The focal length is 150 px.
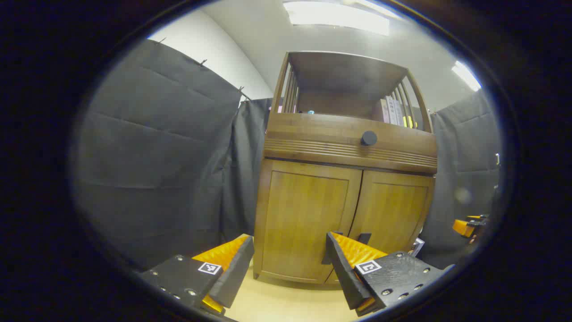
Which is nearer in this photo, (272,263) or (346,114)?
(272,263)

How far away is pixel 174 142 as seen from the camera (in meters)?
0.756

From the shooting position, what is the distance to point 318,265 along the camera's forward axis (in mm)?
354

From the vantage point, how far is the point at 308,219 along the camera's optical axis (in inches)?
14.84

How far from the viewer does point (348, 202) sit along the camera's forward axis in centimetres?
35.6

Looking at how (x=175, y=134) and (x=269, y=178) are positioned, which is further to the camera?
(x=175, y=134)

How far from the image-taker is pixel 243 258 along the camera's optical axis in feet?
0.298

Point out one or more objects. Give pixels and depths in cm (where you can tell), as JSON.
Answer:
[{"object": "open shelf", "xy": [344, 85]}, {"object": "counter", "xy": [286, 304]}, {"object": "round dark knob", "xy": [368, 137], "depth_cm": 33.0}, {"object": "wide drawer", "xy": [350, 142]}, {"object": "shoe cabinet", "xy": [344, 179]}]

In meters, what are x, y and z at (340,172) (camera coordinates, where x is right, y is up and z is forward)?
(0.150, -0.030, 0.370)

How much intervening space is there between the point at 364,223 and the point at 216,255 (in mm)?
397

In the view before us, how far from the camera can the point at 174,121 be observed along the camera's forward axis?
2.378ft

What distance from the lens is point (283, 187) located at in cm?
39.7

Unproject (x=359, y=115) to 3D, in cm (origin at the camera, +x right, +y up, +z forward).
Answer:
(43.8, 32.0, 72.3)

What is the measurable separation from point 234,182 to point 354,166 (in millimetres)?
1042

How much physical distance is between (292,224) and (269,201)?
10.4cm

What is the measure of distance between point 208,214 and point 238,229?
0.995 ft

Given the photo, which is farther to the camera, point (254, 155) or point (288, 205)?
point (254, 155)

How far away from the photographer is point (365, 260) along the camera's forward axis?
6.6 centimetres
